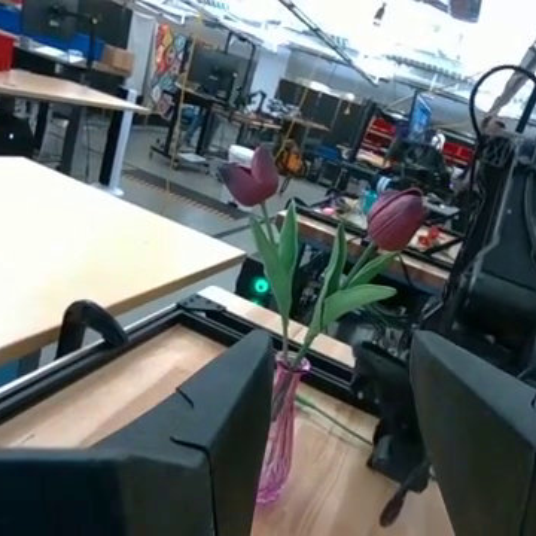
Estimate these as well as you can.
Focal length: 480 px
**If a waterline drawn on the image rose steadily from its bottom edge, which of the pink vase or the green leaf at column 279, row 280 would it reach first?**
the pink vase

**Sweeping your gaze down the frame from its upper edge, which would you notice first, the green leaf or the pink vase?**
the green leaf

